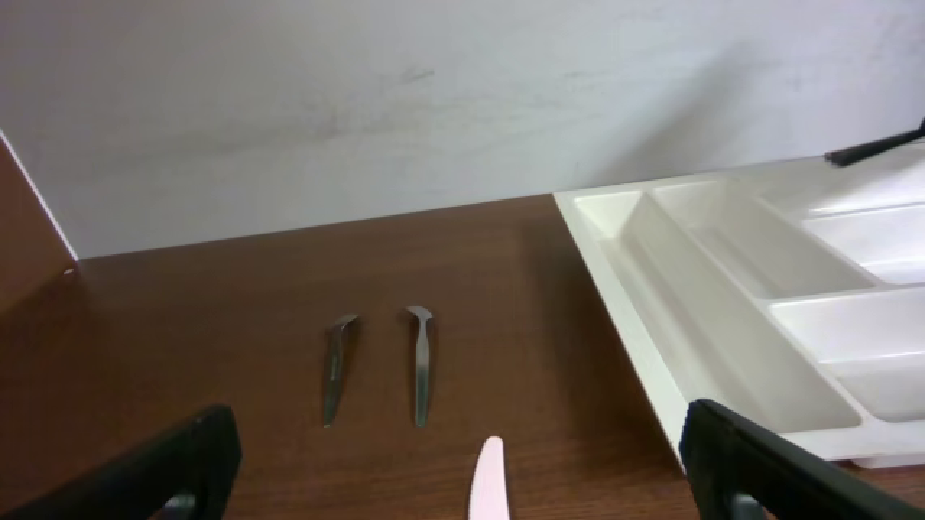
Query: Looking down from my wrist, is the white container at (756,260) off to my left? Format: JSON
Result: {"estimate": false}
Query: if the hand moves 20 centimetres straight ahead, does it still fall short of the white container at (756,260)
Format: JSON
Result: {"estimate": true}
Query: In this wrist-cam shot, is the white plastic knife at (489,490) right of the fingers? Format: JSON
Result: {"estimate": true}
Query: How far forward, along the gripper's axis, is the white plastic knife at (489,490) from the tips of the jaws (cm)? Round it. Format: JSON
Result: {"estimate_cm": 11}
